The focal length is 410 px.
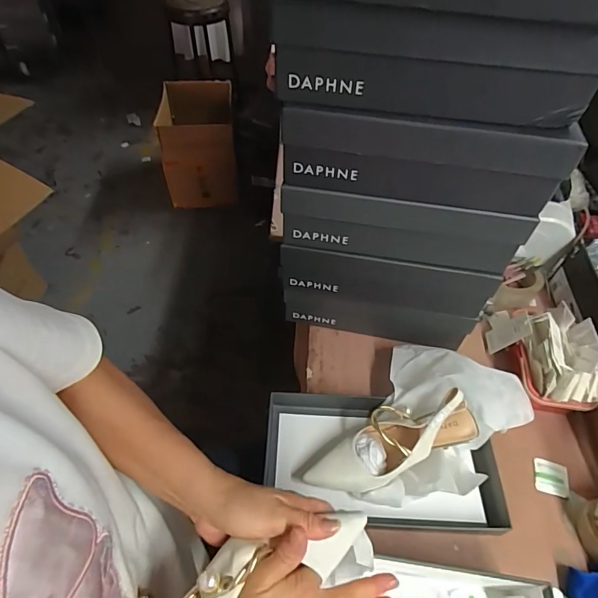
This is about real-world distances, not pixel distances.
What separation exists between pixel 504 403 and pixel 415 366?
12.5 centimetres

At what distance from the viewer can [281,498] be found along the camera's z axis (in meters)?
0.363

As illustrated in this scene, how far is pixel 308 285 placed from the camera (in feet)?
2.035

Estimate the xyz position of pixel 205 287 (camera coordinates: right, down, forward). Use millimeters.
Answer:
(-352, -43, 1549)

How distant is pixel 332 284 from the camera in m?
0.607

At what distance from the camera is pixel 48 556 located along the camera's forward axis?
240 millimetres

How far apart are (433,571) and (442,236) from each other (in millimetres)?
401

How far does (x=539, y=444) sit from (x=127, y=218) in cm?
163.5

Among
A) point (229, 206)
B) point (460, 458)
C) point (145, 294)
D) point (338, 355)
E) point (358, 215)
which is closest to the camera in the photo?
point (358, 215)

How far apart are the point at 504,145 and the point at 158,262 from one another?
1436mm

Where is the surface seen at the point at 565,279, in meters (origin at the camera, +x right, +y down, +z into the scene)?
(0.484, -0.035, 0.750)

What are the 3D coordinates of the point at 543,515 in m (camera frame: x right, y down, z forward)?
(0.316, 0.281, 0.536)

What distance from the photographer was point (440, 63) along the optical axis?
14.64 inches

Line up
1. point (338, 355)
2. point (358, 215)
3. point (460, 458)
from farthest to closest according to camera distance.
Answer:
point (338, 355) → point (460, 458) → point (358, 215)

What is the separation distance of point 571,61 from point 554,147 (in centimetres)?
7.6

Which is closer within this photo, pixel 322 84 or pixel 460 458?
pixel 322 84

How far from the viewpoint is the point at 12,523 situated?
227mm

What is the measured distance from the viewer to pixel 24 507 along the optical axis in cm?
23.4

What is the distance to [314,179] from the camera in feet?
1.574

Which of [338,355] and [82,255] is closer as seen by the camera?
[338,355]

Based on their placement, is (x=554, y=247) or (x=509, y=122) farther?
(x=554, y=247)

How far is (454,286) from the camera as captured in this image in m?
0.568

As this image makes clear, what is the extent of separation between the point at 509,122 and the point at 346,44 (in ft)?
0.593
